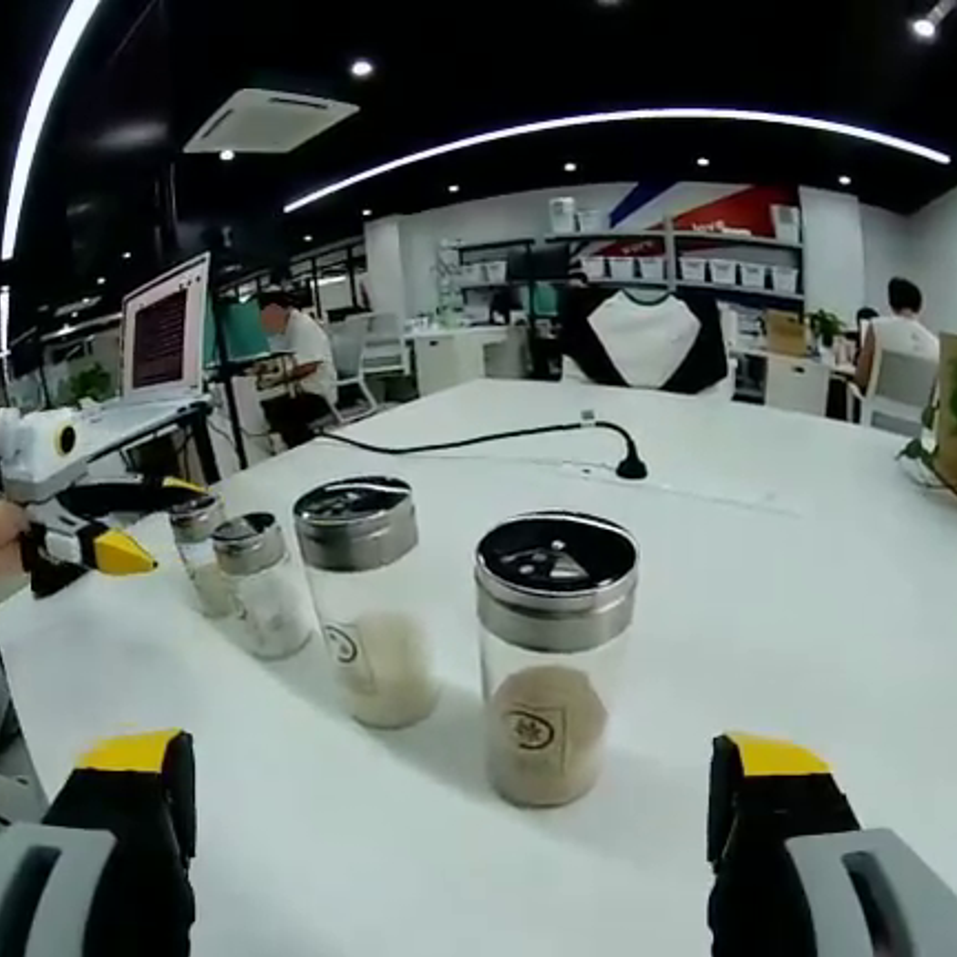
### For a two-finger grasp, how wide is the white-filled jar @ (355, 526)?
~4.6 cm.

### How far do you reckon the smaller bottle @ (198, 515) is from the white-filled jar @ (355, 526)?
~18.1 cm.

### Of the white-filled jar @ (355, 526) and the smaller bottle @ (198, 515), which has the smaller depth?
The white-filled jar.

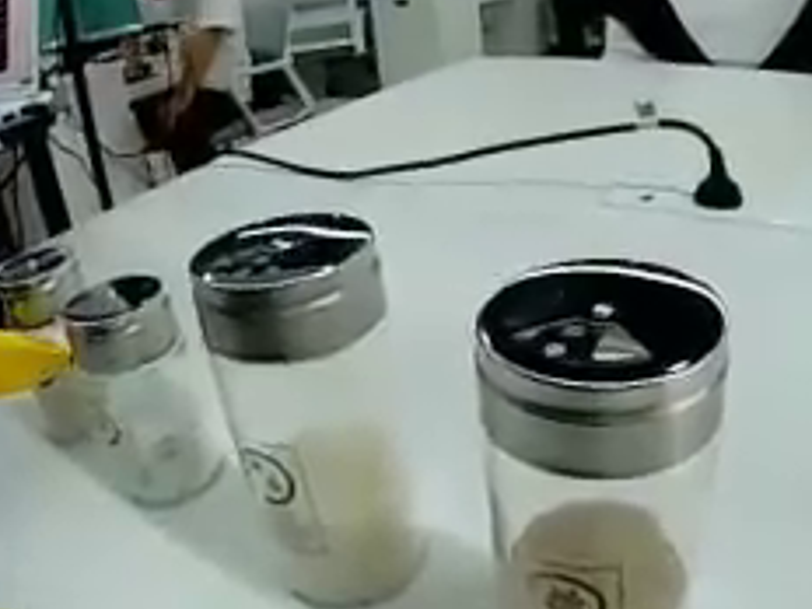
### How far do you reckon the white-filled jar @ (292, 302) is from the smaller bottle @ (120, 407)?
~12.2 cm.

### Of the white-filled jar @ (292, 302) and the smaller bottle @ (120, 407), which has the smaller depth?
The white-filled jar.

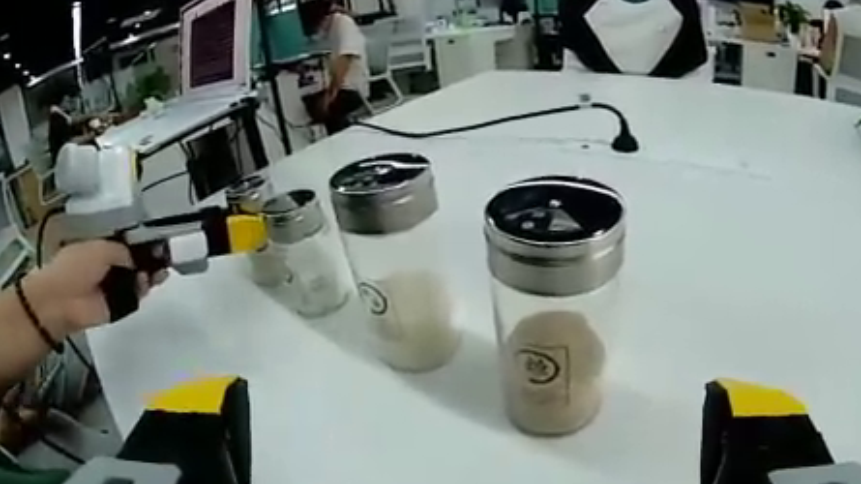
### How far do you reckon the white-filled jar @ (384, 194) is from the smaller bottle @ (300, 246)?
~11.1 cm.

### Of the white-filled jar @ (384, 194) and the smaller bottle @ (300, 246), which has the smaller depth?
The white-filled jar.

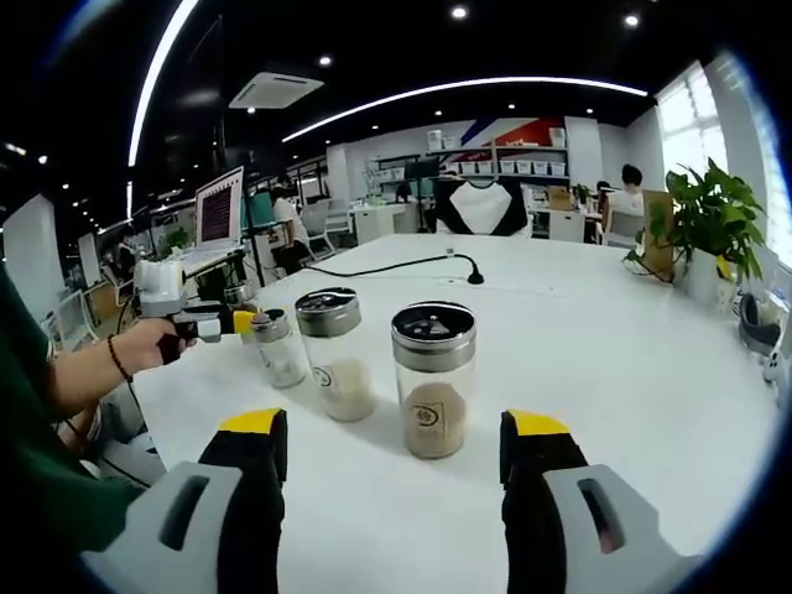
### How far do you reckon the white-filled jar @ (328, 312) is from the small bottle @ (279, 345)?
~11.1 cm.

### Of the small bottle @ (279, 345) and the white-filled jar @ (328, 312), which has the smaller depth?
The white-filled jar.

